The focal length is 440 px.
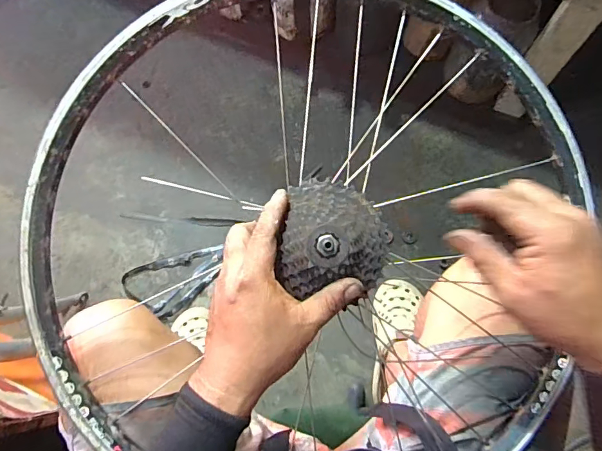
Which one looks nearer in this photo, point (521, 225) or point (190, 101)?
point (521, 225)

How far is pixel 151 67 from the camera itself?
1.227m

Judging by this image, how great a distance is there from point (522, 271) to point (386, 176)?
2.724ft

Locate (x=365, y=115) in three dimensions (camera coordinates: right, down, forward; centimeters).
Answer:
(17.4, -29.4, 119.0)

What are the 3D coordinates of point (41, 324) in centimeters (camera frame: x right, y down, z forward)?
(-24.3, 9.3, 42.2)

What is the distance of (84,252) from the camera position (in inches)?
41.78

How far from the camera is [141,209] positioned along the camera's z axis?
3.535ft

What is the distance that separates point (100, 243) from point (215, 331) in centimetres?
79.6

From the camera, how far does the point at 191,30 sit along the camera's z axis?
1214 millimetres

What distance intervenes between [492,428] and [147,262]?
83.0 cm

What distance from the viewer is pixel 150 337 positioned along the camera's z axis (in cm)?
48.5

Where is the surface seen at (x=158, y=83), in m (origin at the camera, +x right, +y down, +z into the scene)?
(-0.386, -0.384, 1.225)

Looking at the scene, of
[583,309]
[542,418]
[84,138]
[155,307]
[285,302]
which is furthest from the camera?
[84,138]

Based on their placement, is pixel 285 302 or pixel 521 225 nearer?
pixel 521 225

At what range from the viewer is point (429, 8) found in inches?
18.18

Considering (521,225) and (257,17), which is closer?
(521,225)

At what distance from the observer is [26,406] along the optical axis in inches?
23.66

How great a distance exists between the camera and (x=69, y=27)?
1223 millimetres

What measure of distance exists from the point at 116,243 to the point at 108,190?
0.133 m

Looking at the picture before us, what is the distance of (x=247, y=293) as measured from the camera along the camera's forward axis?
0.362 metres

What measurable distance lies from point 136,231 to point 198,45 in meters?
0.533

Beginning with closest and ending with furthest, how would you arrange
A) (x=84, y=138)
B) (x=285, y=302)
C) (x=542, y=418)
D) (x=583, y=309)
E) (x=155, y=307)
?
(x=583, y=309) → (x=285, y=302) → (x=542, y=418) → (x=155, y=307) → (x=84, y=138)

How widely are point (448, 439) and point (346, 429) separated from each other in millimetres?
210
